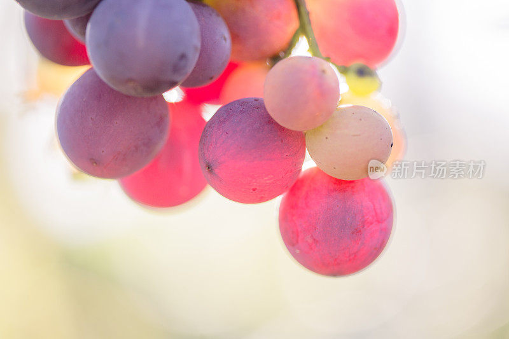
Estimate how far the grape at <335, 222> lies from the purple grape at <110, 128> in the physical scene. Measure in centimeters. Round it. 4 cm
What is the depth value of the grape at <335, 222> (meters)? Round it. 0.10 m
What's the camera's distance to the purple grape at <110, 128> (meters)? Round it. 0.10 m
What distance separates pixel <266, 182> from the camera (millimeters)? 99 mm
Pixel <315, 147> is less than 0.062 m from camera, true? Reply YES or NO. NO
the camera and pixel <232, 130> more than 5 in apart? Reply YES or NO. NO
